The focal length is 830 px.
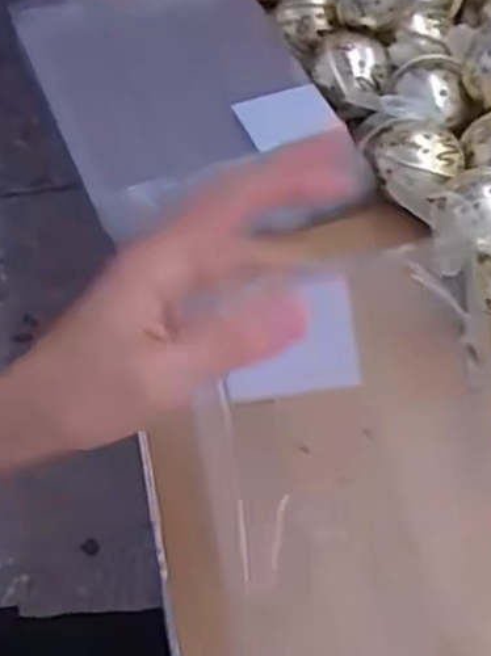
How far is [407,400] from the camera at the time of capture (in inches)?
17.18

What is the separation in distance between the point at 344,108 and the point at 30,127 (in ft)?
4.204

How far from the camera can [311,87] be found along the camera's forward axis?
1.759 feet

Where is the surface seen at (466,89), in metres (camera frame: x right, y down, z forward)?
(0.137, -0.147, 0.508)

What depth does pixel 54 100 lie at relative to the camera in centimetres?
53.3

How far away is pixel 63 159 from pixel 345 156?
1161mm

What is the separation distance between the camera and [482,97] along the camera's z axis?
0.501 metres

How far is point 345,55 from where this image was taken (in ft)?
1.752

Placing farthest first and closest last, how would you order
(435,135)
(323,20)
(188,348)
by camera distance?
(323,20) → (435,135) → (188,348)

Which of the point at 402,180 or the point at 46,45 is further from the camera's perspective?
the point at 46,45

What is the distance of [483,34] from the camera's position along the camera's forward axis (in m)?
0.485

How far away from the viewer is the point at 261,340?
0.283 meters

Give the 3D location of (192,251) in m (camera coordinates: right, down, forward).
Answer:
(-0.018, -0.026, 0.280)

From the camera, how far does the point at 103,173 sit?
0.489 metres

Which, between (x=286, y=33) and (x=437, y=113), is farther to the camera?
(x=286, y=33)

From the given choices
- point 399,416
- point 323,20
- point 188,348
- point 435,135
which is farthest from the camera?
point 323,20

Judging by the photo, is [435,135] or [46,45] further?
[46,45]

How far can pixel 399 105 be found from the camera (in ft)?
1.641

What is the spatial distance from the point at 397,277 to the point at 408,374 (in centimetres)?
5.6

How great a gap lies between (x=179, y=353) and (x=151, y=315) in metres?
0.017

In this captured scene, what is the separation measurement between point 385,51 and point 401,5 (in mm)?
29

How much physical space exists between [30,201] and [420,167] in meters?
1.236

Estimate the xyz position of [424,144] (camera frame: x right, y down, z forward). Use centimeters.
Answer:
(10.5, -10.7, 48.2)
